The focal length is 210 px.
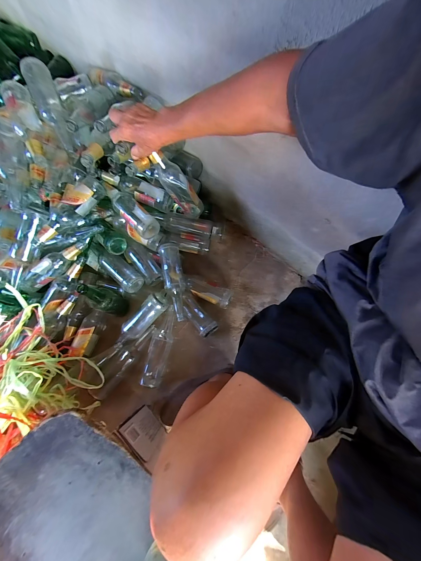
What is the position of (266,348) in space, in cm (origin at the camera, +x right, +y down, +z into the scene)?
(8.0, 9.7, 30.5)

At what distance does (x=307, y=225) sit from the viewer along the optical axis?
0.614 metres

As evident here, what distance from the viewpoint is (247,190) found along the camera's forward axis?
2.263 feet

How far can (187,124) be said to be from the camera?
1.283ft

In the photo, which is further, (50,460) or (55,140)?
(55,140)

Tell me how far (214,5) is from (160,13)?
168mm

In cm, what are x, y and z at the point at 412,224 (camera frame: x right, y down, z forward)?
(19.2, -5.3, 20.3)

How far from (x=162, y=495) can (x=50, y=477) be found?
16.59 inches

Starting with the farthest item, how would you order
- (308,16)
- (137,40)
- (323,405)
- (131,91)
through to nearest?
(131,91) → (137,40) → (308,16) → (323,405)

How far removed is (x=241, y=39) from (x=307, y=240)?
0.482m

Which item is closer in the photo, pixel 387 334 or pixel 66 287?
pixel 387 334

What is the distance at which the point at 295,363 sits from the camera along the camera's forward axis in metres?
0.277

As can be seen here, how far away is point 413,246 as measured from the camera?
21.4cm

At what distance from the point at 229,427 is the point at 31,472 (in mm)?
517

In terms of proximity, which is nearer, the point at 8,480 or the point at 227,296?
the point at 8,480

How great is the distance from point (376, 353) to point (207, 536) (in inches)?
10.53

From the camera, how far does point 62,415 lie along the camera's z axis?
0.472 metres

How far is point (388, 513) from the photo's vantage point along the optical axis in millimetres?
274

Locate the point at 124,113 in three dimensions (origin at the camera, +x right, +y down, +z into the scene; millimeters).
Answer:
(-183, -356, 455)

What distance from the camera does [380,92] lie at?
191mm

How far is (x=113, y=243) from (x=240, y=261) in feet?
1.502

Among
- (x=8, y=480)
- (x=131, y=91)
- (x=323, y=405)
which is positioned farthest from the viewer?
(x=131, y=91)

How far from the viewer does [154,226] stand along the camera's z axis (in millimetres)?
658
